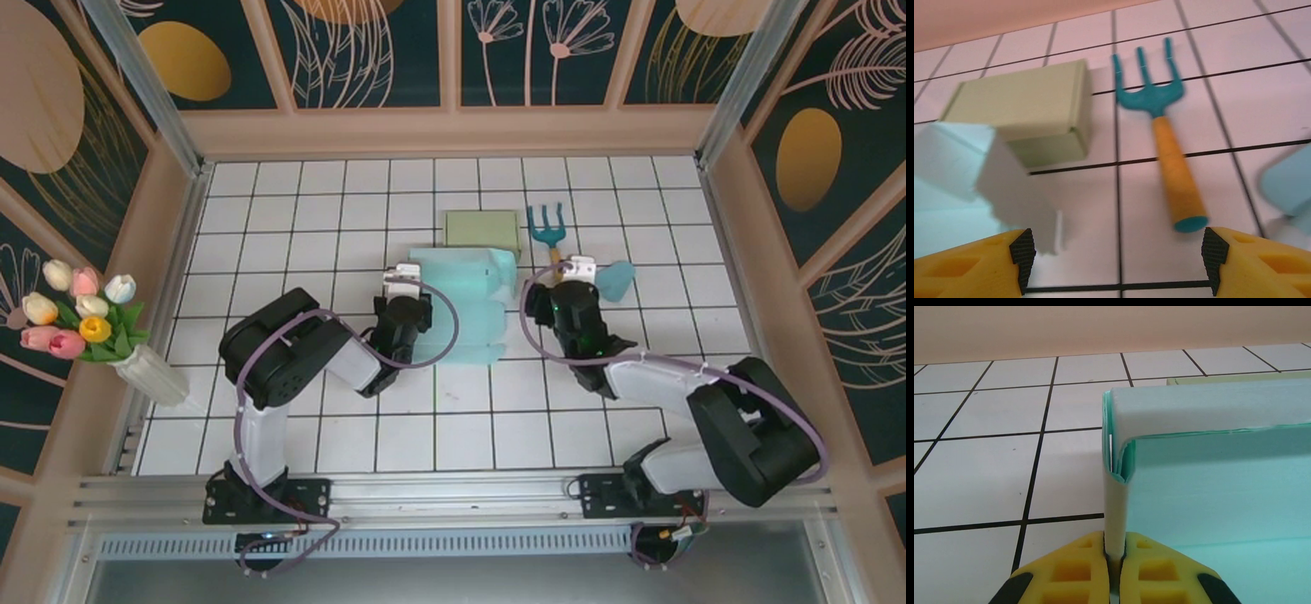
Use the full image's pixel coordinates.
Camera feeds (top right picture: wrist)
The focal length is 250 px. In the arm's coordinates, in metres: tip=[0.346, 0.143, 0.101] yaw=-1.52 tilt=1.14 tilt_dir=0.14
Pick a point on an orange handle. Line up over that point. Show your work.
Orange handle: pixel (1168, 155)
Where the gripper would land: (1145, 285)
Gap right in the picture ~ 0.029 m
Gap up in the picture ~ 0.087 m
Picture right, in the arm's axes = (cos(yaw), sin(yaw)) = (cos(-1.52), sin(-1.52)) = (0.051, -0.999)
Picture up, in the arm's axes = (-sin(yaw), cos(yaw)) = (0.999, 0.051)
Move = gap right * picture right + gap up * picture up = 0.029 * (0.051, -0.999) + 0.087 * (0.999, 0.051) = (0.088, -0.025) m
New position = tip + move = (0.346, 0.143) + (0.088, -0.025) = (0.434, 0.118) m
Distance to move = sqrt(0.088**2 + (-0.025)**2) = 0.091 m
Already lined up (within 0.02 m)? 0.091 >= 0.02, so no
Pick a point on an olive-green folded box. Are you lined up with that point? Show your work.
Olive-green folded box: pixel (1031, 111)
Where the gripper would land: (1145, 285)
Gap right in the picture ~ -0.088 m
Gap up in the picture ~ 0.140 m
Picture right, in the arm's axes = (cos(yaw), sin(yaw)) = (cos(-1.52), sin(-1.52)) = (0.051, -0.999)
Picture up, in the arm's axes = (-sin(yaw), cos(yaw)) = (0.999, 0.051)
Move = gap right * picture right + gap up * picture up = -0.088 * (0.051, -0.999) + 0.140 * (0.999, 0.051) = (0.135, 0.095) m
New position = tip + move = (0.346, 0.143) + (0.135, 0.095) = (0.481, 0.238) m
Distance to move = sqrt(0.135**2 + 0.095**2) = 0.165 m
Lined up (within 0.02 m)? 0.165 >= 0.02, so no
